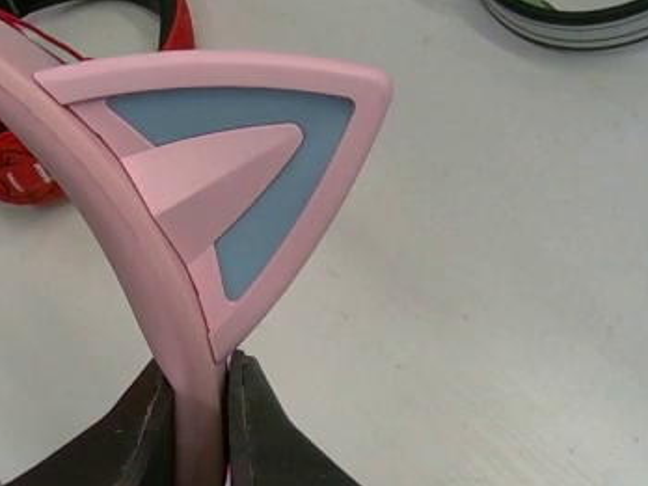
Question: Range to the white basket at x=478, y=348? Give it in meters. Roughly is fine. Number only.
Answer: no white basket visible

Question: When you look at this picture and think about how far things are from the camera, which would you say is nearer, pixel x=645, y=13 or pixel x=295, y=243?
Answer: pixel x=295, y=243

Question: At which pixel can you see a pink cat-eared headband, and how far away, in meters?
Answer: x=12, y=58, 0.10 m

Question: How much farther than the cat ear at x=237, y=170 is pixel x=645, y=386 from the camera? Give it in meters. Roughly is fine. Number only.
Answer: 0.24

